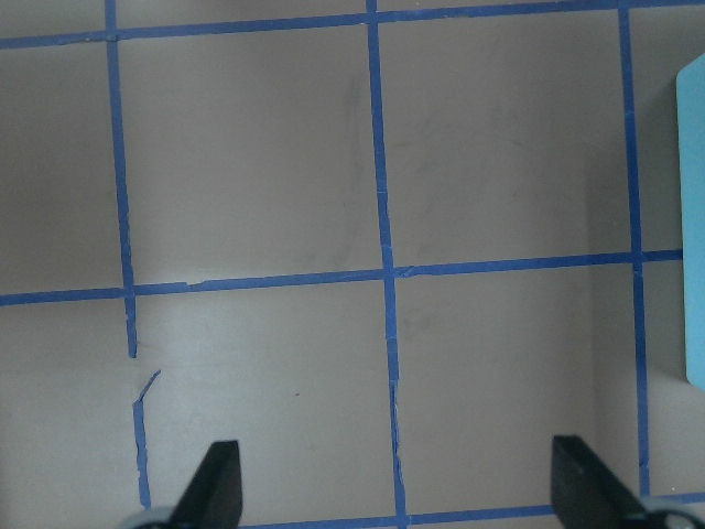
Question: Report the depth value at the point at [325, 224]. Give it in m. Round it.
Answer: 0.48 meters

Question: Which of these two is further from the camera: the point at [377, 179], the point at [206, 504]?
Answer: The point at [377, 179]

Question: depth of the point at [312, 321]
Give it in m. Round it.
Answer: 0.49 meters

Question: Work out how far the point at [638, 150] is from the camera's viewpoint. Give it in m. Round it.
Answer: 0.48 meters

Question: How much is the distance from the point at [377, 179] to the point at [638, 150]? Give it in m. Round it.
Answer: 0.25 meters

Question: Report the depth value at the point at [149, 146]. Give it in m. Round it.
Answer: 0.48 meters

Question: Less than 0.29 meters between the lens and the point at [461, 99]? (yes/no)
Answer: No

